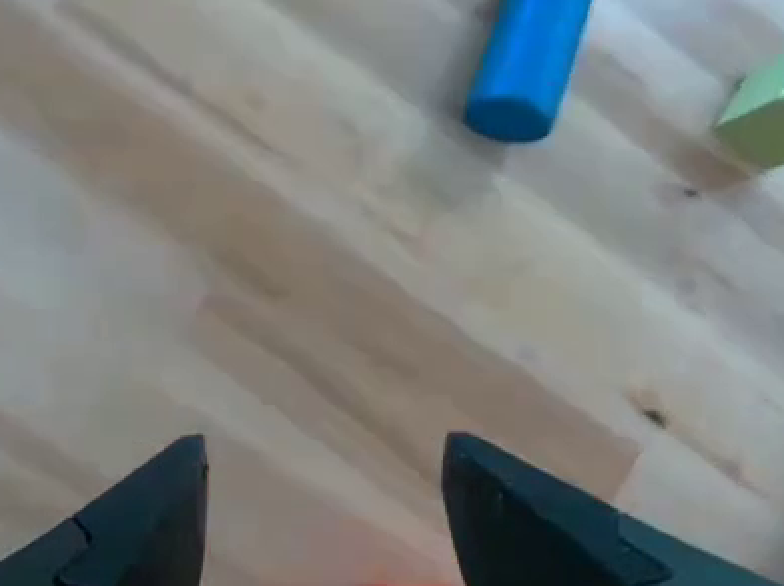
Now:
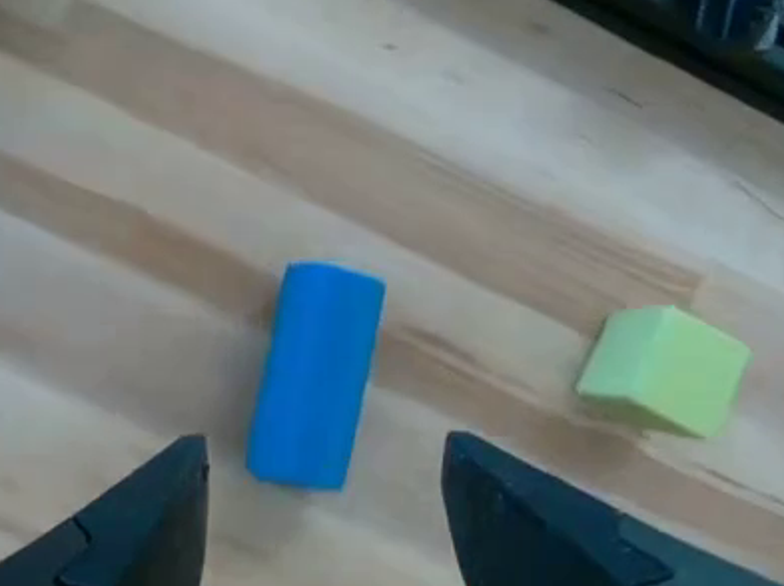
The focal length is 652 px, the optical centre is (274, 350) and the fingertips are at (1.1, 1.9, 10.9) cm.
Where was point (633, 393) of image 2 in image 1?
out of view
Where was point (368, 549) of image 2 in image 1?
[546, 223]
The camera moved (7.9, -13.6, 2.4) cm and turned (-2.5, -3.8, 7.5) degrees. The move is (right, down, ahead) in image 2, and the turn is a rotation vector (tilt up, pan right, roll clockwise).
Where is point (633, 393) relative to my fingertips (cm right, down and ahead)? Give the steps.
In image 1: out of view, so can't triangulate
Depth by eye: about 18.7 cm
Right of the camera = (x - centre x) * depth / focal length = (633 - 274) * 18.7 / 652 = 10.3 cm
Down from the camera = (y - centre y) * depth / focal length = (393 - 350) * 18.7 / 652 = 1.2 cm
From the fingertips = (right, down, depth) - fingertips = (10.3, 1.2, 18.7) - (1.1, 1.9, 10.9) = (9.2, -0.7, 7.8) cm
Between the fingers? no
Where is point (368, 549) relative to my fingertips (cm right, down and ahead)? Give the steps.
In image 1: (546, 223)
Lens distortion: small
Without the rotation = (546, 223) rotated by (2.5, 3.8, -7.5) degrees = (580, 150)
Shift in y = 150 - 549 = -399 px
Pixels from centre = 150 - 350 = -200 px
Depth = (focal length * move down - pixels from centre * move ahead) / shift = (652 * (-13.6) - (-200) * 2.4) / (-399) = (-8867.2 - (-480)) / (-399) = -8387.2 / (-399) = 21.0 cm
Right of the camera = (x - centre x) * depth / focal length = (368 - 274) * 21.0 / 652 = 3.0 cm
Down from the camera = (y - centre y) * depth / focal length = (549 - 350) * 21.0 / 652 = 6.4 cm
From the fingertips = (right, down, depth) - fingertips = (3.0, 6.4, 21.0) - (1.1, 1.9, 10.9) = (1.9, 4.5, 10.1) cm
Between the fingers? no
